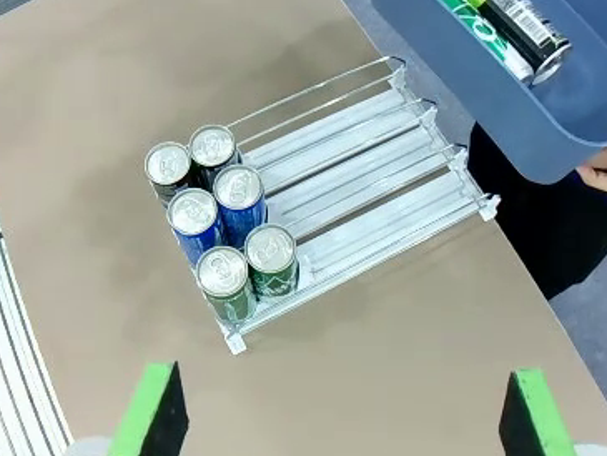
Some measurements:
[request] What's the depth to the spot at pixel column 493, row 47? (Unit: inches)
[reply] About 18.9 inches.
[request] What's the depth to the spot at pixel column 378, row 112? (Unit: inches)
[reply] About 31.8 inches.
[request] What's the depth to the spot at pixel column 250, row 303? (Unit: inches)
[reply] About 25.4 inches.
